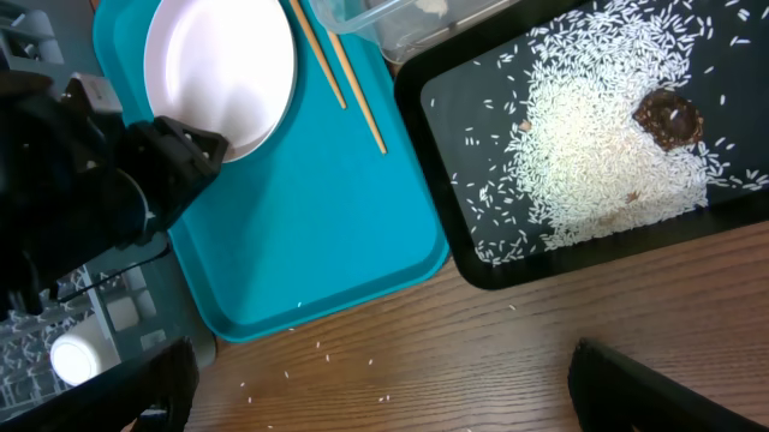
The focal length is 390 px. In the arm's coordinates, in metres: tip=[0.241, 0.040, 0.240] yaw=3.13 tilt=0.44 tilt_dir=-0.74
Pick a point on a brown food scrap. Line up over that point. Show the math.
Brown food scrap: at (668, 118)
Going straight down, the gripper lands at: (481, 218)
Error right in the picture ≈ 0.120 m
Error up in the picture ≈ 0.076 m
Picture right, in the arm's axes = (cos(yaw), sin(yaw)) = (cos(3.13), sin(3.13)) = (-1.000, 0.012)
Picture up, in the arm's axes = (-sin(yaw), cos(yaw)) = (-0.012, -1.000)
Move = error right · picture right + error up · picture up = 0.120 · (-1.000, 0.012) + 0.076 · (-0.012, -1.000) = (-0.121, -0.075) m
Goal = tip + move = (0.241, 0.040) + (-0.121, -0.075) = (0.120, -0.035) m
Distance to move = √((-0.121)² + (-0.075)²) = 0.142 m
Lined up before moving (within 0.02 m)? 0.142 ≥ 0.02, so no
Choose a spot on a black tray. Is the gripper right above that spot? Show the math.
Black tray: at (738, 209)
Going straight down, the gripper lands at: (481, 218)
Error right in the picture ≈ 0.167 m
Error up in the picture ≈ 0.017 m
Picture right, in the arm's axes = (cos(yaw), sin(yaw)) = (cos(3.13), sin(3.13)) = (-1.000, 0.012)
Picture up, in the arm's axes = (-sin(yaw), cos(yaw)) = (-0.012, -1.000)
Move = error right · picture right + error up · picture up = 0.167 · (-1.000, 0.012) + 0.017 · (-0.012, -1.000) = (-0.167, -0.015) m
Goal = tip + move = (0.241, 0.040) + (-0.167, -0.015) = (0.074, 0.025) m
Distance to move = √((-0.167)² + (-0.015)²) = 0.168 m
Lined up (within 0.02 m)? 0.168 ≥ 0.02, so no
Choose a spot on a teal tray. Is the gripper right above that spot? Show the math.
Teal tray: at (308, 234)
Going straight down, the gripper lands at: (481, 218)
Error right in the picture ≈ -0.168 m
Error up in the picture ≈ -0.027 m
Picture right, in the arm's axes = (cos(yaw), sin(yaw)) = (cos(3.13), sin(3.13)) = (-1.000, 0.012)
Picture up, in the arm's axes = (-sin(yaw), cos(yaw)) = (-0.012, -1.000)
Move = error right · picture right + error up · picture up = -0.168 · (-1.000, 0.012) + (-0.027) · (-0.012, -1.000) = (0.168, 0.025) m
Goal = tip + move = (0.241, 0.040) + (0.168, 0.025) = (0.409, 0.065) m
Distance to move = √(0.168² + 0.025²) = 0.170 m
Lined up (within 0.02 m)? 0.170 ≥ 0.02, so no
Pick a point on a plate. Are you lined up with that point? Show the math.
Plate: at (220, 52)
Going straight down, the gripper lands at: (481, 218)
Error right in the picture ≈ -0.265 m
Error up in the picture ≈ 0.156 m
Picture right, in the arm's axes = (cos(yaw), sin(yaw)) = (cos(3.13), sin(3.13)) = (-1.000, 0.012)
Picture up, in the arm's axes = (-sin(yaw), cos(yaw)) = (-0.012, -1.000)
Move = error right · picture right + error up · picture up = -0.265 · (-1.000, 0.012) + 0.156 · (-0.012, -1.000) = (0.263, -0.159) m
Goal = tip + move = (0.241, 0.040) + (0.263, -0.159) = (0.504, -0.119) m
Distance to move = √(0.263² + (-0.159)²) = 0.307 m
Lined up (within 0.02 m)? 0.307 ≥ 0.02, so no
